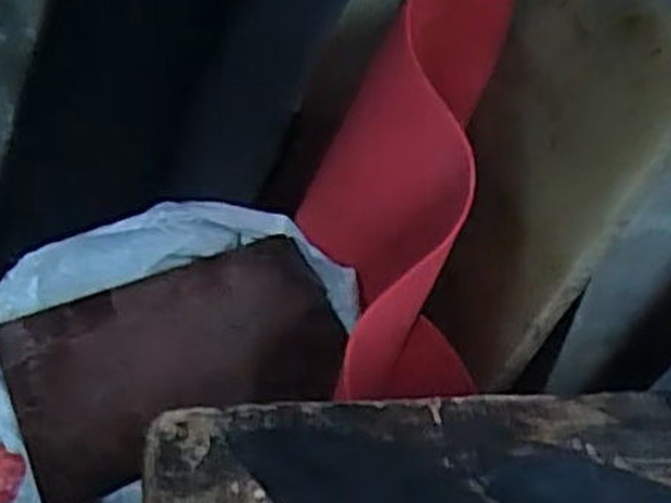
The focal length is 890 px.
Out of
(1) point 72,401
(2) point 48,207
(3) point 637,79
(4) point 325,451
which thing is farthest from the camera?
(2) point 48,207

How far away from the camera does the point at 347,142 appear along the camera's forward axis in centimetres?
77.0

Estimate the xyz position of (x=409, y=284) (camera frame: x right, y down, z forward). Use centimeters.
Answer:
(4.9, 2.3, 59.8)

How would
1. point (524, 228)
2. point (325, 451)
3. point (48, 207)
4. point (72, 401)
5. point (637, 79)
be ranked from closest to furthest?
point (325, 451) < point (637, 79) < point (524, 228) < point (72, 401) < point (48, 207)

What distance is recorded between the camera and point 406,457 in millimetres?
384

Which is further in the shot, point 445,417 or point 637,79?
point 637,79

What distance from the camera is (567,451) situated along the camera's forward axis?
15.69 inches

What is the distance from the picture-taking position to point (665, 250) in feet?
2.137

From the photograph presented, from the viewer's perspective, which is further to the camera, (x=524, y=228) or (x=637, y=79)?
(x=524, y=228)

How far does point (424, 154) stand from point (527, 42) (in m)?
0.133

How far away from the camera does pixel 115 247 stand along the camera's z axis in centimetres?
79.4

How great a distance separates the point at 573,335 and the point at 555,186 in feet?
0.444

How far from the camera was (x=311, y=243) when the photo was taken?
807 millimetres

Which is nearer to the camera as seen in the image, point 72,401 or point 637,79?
point 637,79

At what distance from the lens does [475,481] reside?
1.238 feet

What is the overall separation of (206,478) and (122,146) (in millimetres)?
599

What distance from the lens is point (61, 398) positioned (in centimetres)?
71.0

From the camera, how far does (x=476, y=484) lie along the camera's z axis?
37.6 centimetres

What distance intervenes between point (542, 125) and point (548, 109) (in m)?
0.012

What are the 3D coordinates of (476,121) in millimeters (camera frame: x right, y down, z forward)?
(118, -109, 768)

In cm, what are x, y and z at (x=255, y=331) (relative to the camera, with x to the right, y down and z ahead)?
(-7.0, 7.0, 76.7)

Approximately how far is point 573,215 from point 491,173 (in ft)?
0.512

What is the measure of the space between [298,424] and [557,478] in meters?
0.113
